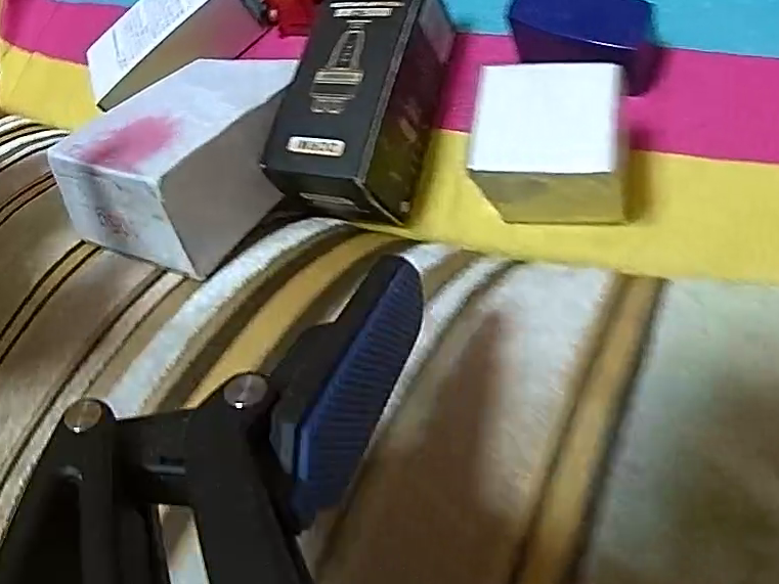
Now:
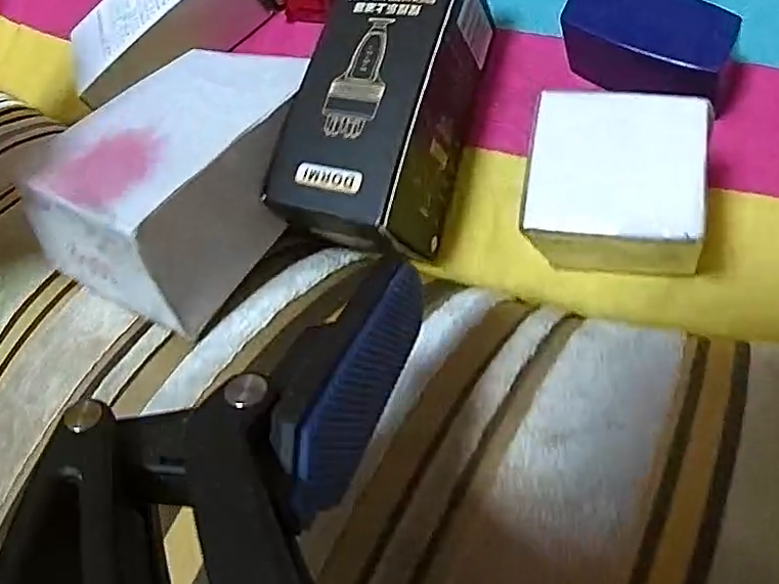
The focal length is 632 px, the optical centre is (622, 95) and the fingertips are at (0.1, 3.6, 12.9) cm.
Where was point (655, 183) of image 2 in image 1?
[574, 133]
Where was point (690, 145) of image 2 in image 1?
[602, 101]
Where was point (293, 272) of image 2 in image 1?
[286, 232]
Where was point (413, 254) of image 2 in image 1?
[387, 213]
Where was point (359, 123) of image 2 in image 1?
[341, 101]
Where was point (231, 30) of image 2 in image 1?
[232, 43]
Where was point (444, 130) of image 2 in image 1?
[413, 111]
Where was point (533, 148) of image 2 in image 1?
[479, 112]
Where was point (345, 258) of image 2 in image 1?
[331, 222]
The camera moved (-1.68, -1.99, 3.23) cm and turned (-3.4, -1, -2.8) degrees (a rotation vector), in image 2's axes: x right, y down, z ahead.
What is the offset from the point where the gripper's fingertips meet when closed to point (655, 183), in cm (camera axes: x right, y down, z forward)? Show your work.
Match in image 1: (574, 133)
Lens distortion: small
With the camera's turn undone = (574, 133) rotated by (3.4, 1, 2.8) degrees = (584, 93)
Shift in y = 93 - 183 = -90 px
Pixels from centre = 93 - 95 = -2 px
Depth = (focal length * move down - pixels from centre * move ahead) / shift = (632 * (-1.99) - (-2) * 3.23) / (-90) = (-1257.68 - (-6.46)) / (-90) = -1251.22 / (-90) = 13.9 cm
Right of the camera = (x - centre x) * depth / focal length = (655 - 622) * 13.9 / 632 = 0.7 cm
Down from the camera = (y - centre y) * depth / focal length = (183 - 95) * 13.9 / 632 = 1.9 cm
Offset = (right, down, depth) - fingertips = (0.7, 1.9, 13.9) - (0.1, 3.6, 12.9) = (0.6, -1.7, 1.0) cm
Between the fingers? maybe
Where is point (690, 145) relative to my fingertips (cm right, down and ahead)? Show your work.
Match in image 1: (602, 101)
Lens distortion: small
With the camera's turn undone = (602, 101) rotated by (3.4, 1, 2.8) degrees = (614, 63)
Shift in y = 63 - 145 = -82 px
Pixels from centre = 63 - 95 = -32 px
Depth = (focal length * move down - pixels from centre * move ahead) / shift = (632 * (-1.99) - (-32) * 3.23) / (-82) = (-1257.68 - (-103.36)) / (-82) = -1154.32 / (-82) = 14.1 cm
Right of the camera = (x - centre x) * depth / focal length = (690 - 622) * 14.1 / 632 = 1.5 cm
Down from the camera = (y - centre y) * depth / focal length = (145 - 95) * 14.1 / 632 = 1.1 cm
Offset = (right, down, depth) - fingertips = (1.5, 1.1, 14.1) - (0.1, 3.6, 12.9) = (1.4, -2.5, 1.2) cm
Between the fingers? no
